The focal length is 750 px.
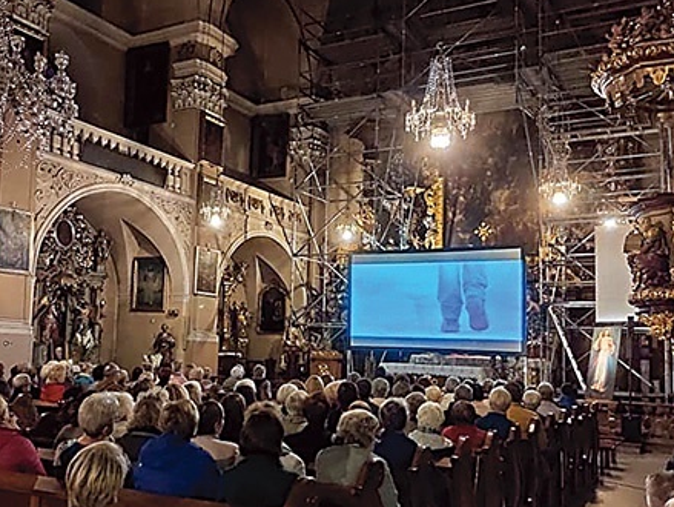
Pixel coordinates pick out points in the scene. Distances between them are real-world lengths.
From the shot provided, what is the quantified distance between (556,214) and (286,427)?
11503mm

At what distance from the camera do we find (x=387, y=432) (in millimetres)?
4624

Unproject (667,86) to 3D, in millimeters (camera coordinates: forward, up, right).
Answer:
(6313, 1340, 2651)

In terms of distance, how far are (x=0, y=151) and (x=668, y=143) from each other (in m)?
8.93

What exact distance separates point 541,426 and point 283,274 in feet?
44.7

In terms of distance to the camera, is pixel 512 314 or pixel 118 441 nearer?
pixel 118 441

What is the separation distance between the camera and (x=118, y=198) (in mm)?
14122

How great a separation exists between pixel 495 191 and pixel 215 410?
48.5 ft

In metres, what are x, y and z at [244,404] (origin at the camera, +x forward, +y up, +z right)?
(5.61, -1.15, -0.70)

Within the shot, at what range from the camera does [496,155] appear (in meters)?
18.5

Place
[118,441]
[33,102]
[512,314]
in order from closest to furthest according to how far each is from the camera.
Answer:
[118,441]
[33,102]
[512,314]

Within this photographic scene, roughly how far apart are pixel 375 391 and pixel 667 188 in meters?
3.79

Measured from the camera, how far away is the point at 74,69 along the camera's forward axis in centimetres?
1607

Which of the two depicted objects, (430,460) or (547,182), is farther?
(547,182)

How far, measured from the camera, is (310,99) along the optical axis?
1949cm

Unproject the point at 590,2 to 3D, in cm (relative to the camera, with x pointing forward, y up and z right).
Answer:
(1573, 506, 509)

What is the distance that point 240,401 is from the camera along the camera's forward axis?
5.46 metres

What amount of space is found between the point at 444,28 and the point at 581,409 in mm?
11485

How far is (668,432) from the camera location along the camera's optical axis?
1246 cm

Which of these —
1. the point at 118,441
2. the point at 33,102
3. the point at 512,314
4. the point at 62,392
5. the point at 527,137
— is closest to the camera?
the point at 118,441

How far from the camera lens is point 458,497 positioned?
4.56 m

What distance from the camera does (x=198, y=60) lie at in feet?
52.2
